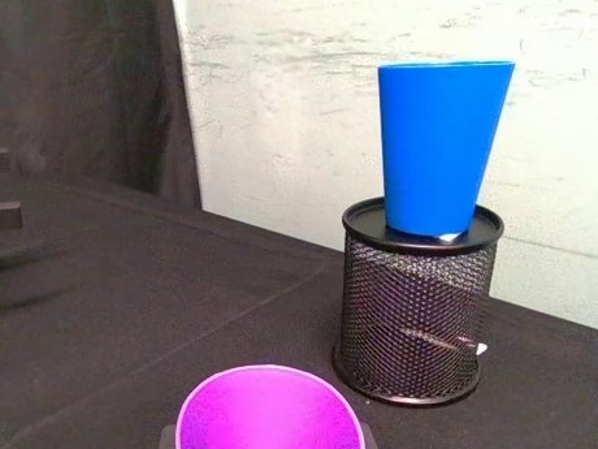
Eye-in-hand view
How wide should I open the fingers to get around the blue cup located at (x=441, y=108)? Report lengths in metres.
0.050
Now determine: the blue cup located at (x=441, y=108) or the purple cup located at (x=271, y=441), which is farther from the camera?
blue cup
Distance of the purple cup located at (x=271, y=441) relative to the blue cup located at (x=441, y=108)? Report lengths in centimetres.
16.8
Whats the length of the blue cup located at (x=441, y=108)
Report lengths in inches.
3.3
